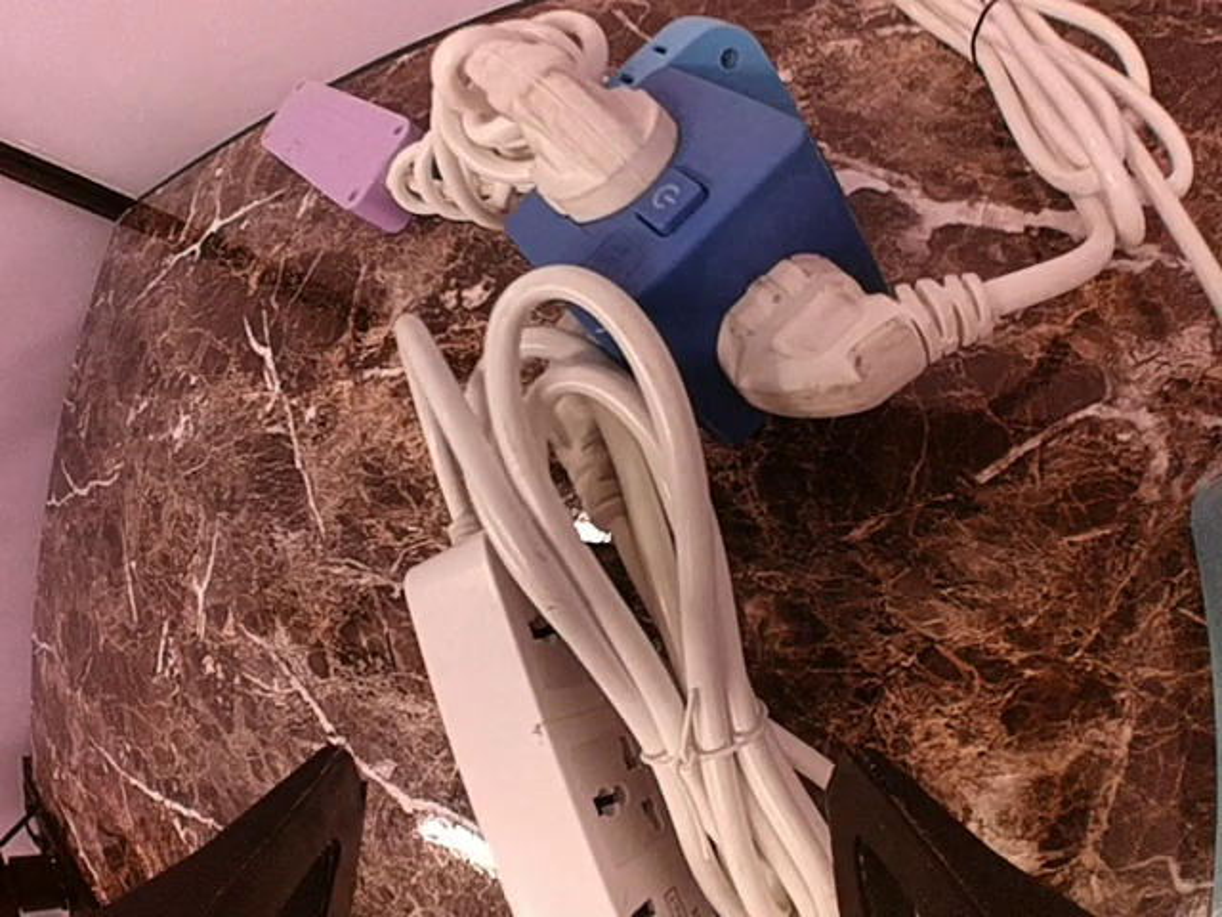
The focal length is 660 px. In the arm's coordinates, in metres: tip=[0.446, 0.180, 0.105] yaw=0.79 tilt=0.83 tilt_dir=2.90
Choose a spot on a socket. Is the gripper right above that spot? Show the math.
Socket: at (566, 801)
Where the gripper would land: (687, 747)
Error right in the picture: about -0.033 m
Error up in the picture: about -0.017 m
Picture right, in the arm's axes = (cos(yaw), sin(yaw)) = (cos(0.79), sin(0.79)) = (0.704, 0.710)
Picture up, in the arm's axes = (-sin(yaw), cos(yaw)) = (-0.710, 0.704)
Move = error right * picture right + error up * picture up = -0.033 * (0.704, 0.710) + (-0.017) * (-0.710, 0.704) = (-0.011, -0.035) m
New position = tip + move = (0.446, 0.180) + (-0.011, -0.035) = (0.435, 0.145) m
Distance to move = sqrt((-0.011)^2 + (-0.035)^2) = 0.037 m
Lined up (within 0.02 m)? 0.037 >= 0.02, so no
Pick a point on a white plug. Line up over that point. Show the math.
White plug: at (812, 344)
Where the gripper would land: (687, 747)
Error right in the picture: about 0.033 m
Error up in the picture: about 0.078 m
Picture right, in the arm's axes = (cos(yaw), sin(yaw)) = (cos(0.79), sin(0.79)) = (0.704, 0.710)
Picture up, in the arm's axes = (-sin(yaw), cos(yaw)) = (-0.710, 0.704)
Move = error right * picture right + error up * picture up = 0.033 * (0.704, 0.710) + 0.078 * (-0.710, 0.704) = (-0.032, 0.078) m
New position = tip + move = (0.446, 0.180) + (-0.032, 0.078) = (0.414, 0.258) m
Distance to move = sqrt((-0.032)^2 + 0.078^2) = 0.084 m
Lined up already (within 0.02 m)? 0.084 >= 0.02, so no
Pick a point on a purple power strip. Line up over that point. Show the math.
Purple power strip: at (337, 138)
Where the gripper would land: (687, 747)
Error right in the picture: about -0.177 m
Error up in the picture: about 0.254 m
Picture right, in the arm's axes = (cos(yaw), sin(yaw)) = (cos(0.79), sin(0.79)) = (0.704, 0.710)
Picture up, in the arm's axes = (-sin(yaw), cos(yaw)) = (-0.710, 0.704)
Move = error right * picture right + error up * picture up = -0.177 * (0.704, 0.710) + 0.254 * (-0.710, 0.704) = (-0.305, 0.053) m
New position = tip + move = (0.446, 0.180) + (-0.305, 0.053) = (0.141, 0.233) m
Distance to move = sqrt((-0.305)^2 + 0.053^2) = 0.310 m
Lined up already (within 0.02 m)? 0.310 >= 0.02, so no
